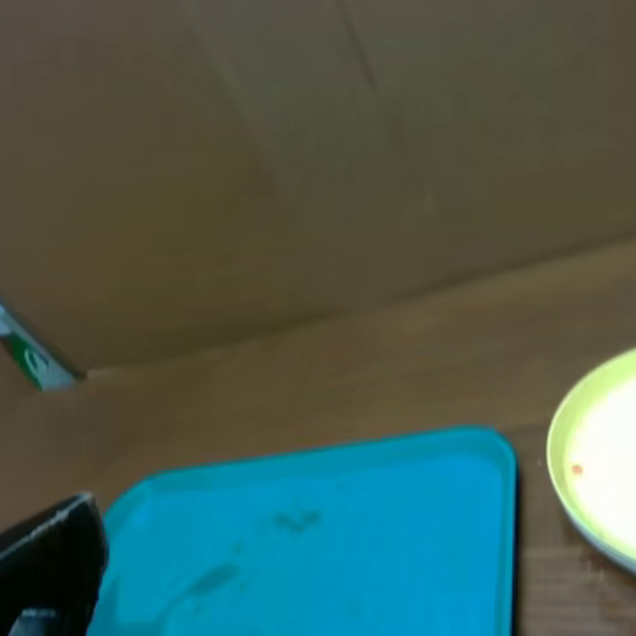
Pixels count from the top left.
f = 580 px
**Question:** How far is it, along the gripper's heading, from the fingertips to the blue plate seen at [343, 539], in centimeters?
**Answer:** About 24.7 cm.

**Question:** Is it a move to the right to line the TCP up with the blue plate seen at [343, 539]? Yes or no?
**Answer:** no

